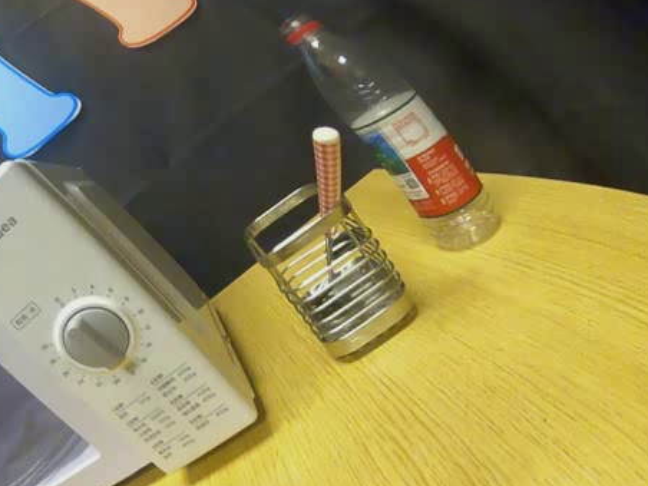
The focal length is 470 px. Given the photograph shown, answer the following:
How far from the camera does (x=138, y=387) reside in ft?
0.819

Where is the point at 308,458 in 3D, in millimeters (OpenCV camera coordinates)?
(-1, 133, 238)

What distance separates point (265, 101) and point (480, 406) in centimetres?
59.7

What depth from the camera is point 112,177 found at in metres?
0.624

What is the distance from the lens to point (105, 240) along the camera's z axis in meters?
0.243

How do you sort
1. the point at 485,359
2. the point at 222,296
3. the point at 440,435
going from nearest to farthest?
the point at 440,435
the point at 485,359
the point at 222,296

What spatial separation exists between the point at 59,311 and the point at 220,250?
1.480 ft

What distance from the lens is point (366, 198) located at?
591mm

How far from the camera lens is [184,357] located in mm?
258

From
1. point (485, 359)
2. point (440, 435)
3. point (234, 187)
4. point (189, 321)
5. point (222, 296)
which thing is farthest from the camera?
point (234, 187)

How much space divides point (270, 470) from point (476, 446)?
12.4cm

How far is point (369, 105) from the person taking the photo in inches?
12.28

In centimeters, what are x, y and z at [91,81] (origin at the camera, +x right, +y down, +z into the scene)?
(-30.6, -29.7, 61.3)

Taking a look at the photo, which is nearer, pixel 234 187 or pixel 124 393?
pixel 124 393

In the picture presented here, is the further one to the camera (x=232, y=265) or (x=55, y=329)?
(x=232, y=265)

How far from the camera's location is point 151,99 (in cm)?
64.1

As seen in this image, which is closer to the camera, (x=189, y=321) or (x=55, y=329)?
(x=55, y=329)

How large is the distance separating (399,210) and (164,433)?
346 millimetres

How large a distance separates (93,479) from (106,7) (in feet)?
2.446

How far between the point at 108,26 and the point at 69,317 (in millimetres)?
615

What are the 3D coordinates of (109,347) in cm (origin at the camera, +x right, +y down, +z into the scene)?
(-11.9, 6.6, 23.5)

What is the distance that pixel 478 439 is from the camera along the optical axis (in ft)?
0.650

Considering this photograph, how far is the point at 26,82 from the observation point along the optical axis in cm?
58.1
